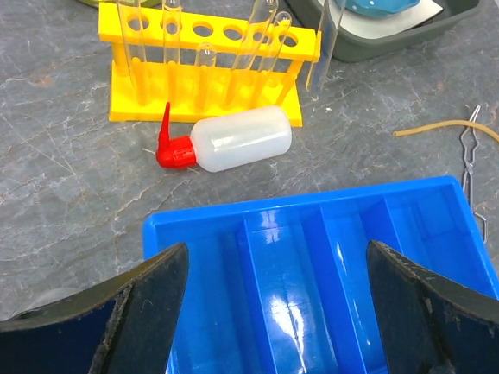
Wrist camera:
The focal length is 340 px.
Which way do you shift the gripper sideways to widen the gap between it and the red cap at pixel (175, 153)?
right
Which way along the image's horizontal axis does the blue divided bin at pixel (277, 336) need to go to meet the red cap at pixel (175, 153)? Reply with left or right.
left
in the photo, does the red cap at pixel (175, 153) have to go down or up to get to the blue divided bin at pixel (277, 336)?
down
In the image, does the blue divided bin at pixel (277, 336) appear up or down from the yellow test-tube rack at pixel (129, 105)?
down
